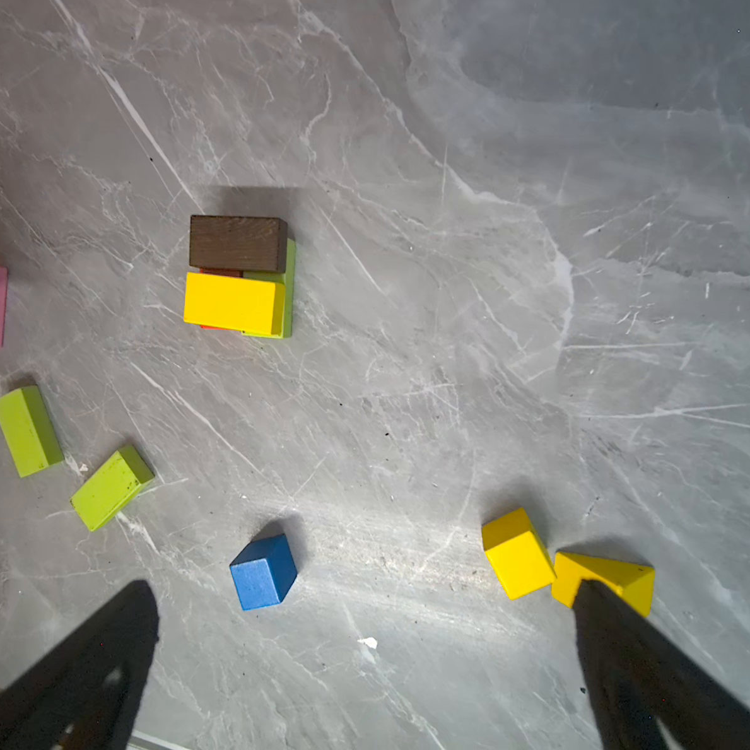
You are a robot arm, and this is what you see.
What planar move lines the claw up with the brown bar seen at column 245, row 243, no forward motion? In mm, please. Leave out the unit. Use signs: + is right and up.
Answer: (-69, 31)
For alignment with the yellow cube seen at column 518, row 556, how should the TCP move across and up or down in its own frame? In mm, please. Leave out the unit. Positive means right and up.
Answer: (89, -112)
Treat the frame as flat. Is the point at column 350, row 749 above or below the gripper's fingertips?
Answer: below
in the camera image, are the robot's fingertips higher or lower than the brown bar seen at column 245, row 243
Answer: lower
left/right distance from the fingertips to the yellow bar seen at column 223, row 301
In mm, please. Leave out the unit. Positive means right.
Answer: -84
